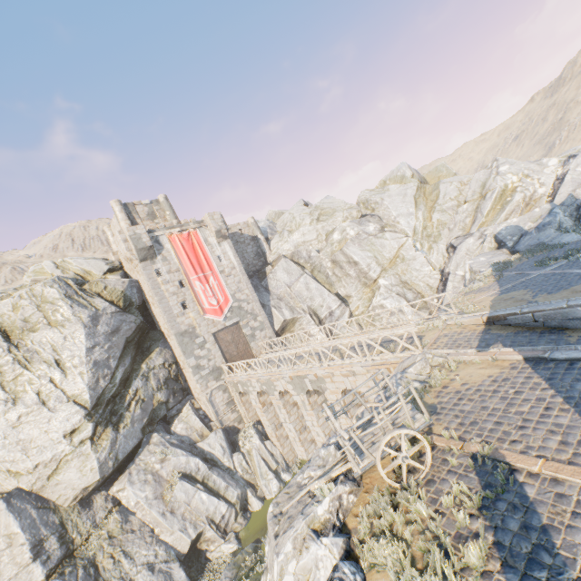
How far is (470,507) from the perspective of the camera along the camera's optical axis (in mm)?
5109

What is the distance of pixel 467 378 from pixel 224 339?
829 inches

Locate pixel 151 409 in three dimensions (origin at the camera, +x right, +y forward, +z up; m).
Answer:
(-10.42, 21.72, -8.93)

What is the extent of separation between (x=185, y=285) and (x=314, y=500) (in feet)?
72.9

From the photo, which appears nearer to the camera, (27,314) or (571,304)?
(571,304)

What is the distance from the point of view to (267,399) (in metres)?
23.3

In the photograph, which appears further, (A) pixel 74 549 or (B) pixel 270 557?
(A) pixel 74 549

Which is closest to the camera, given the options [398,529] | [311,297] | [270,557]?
[398,529]

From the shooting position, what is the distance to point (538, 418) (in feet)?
20.6

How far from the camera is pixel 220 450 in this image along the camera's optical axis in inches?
866

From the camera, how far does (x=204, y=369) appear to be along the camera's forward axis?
24.4m

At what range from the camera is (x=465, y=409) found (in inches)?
301

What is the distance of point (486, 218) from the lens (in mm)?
25531

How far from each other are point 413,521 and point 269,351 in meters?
23.6

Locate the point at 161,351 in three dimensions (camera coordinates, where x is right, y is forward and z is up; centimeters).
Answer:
(-1077, 2419, -510)

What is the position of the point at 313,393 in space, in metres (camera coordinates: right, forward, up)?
(1.49, 18.70, -6.63)

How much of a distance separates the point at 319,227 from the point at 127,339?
23761mm

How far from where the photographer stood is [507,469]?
550cm

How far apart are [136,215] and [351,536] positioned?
3204 centimetres

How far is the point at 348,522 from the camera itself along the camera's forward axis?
19.6ft

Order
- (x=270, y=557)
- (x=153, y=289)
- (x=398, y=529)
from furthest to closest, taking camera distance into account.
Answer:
(x=153, y=289) → (x=270, y=557) → (x=398, y=529)

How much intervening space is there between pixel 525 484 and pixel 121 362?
2336cm

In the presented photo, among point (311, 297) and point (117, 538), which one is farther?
point (311, 297)
